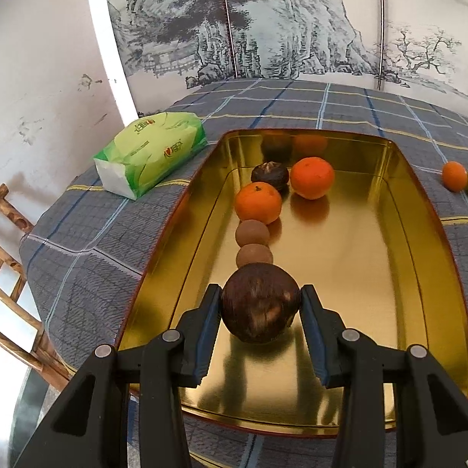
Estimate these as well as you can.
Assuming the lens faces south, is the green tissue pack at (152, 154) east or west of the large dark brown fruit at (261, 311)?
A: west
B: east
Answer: B
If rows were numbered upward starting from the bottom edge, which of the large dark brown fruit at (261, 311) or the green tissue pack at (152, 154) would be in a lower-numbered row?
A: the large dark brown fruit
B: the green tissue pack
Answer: A
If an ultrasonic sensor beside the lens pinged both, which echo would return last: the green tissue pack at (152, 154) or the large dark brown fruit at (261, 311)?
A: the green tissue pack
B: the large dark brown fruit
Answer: A
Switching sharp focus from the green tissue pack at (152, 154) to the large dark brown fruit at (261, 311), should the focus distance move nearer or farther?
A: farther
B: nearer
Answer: B
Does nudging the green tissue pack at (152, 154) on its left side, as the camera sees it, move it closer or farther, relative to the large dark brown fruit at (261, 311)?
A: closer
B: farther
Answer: A
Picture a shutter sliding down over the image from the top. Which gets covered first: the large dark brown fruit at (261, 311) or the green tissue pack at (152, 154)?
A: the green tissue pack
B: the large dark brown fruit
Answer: A
